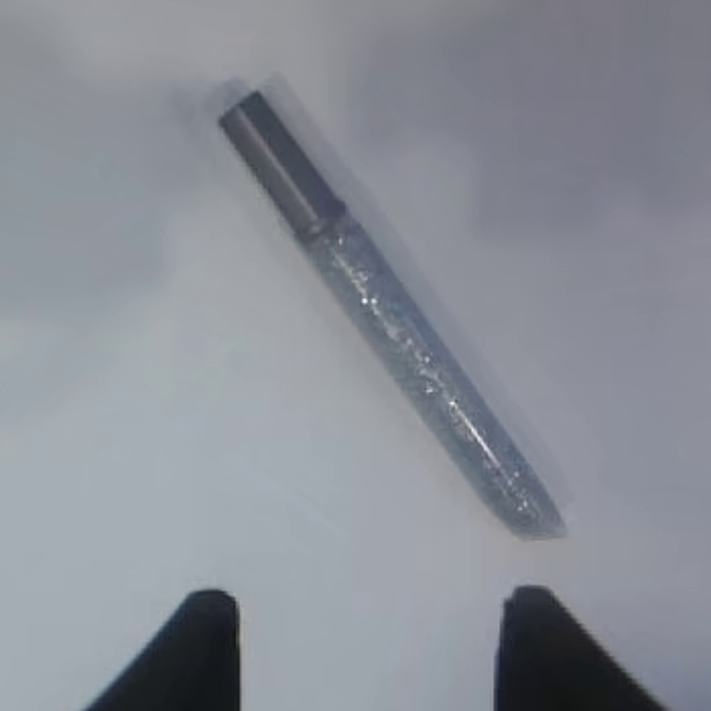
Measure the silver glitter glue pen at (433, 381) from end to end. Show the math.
Real size ~ 12.8 cm
Opposite edges: (237, 106), (545, 537)
Size in the image = sqrt((545 - 237)**2 + (537 - 106)**2) = 530 px
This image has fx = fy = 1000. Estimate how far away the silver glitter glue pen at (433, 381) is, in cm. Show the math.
Distance = focal length * real size / size in the image = 1000 * 12.8 / 530 = 24.2 cm
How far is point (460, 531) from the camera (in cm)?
25.9
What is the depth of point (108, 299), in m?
0.230
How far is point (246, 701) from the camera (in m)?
0.259
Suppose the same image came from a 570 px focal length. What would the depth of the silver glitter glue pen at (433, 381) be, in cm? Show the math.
Distance = focal length * real size / size in the image = 570 * 12.8 / 530 = 13.8 cm
